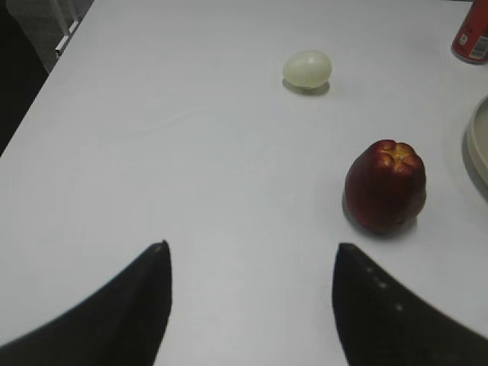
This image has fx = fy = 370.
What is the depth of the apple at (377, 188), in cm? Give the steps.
Actual span ~ 6.9 cm
Opposite edges: (345, 188), (425, 188)
Apparent span = 425 - 345 = 80 px
Distance = focal length * actual span / apparent span = 370 * 6.9 / 80 = 31.9 cm
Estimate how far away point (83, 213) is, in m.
0.370
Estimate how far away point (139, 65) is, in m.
0.511
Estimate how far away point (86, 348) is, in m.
0.065
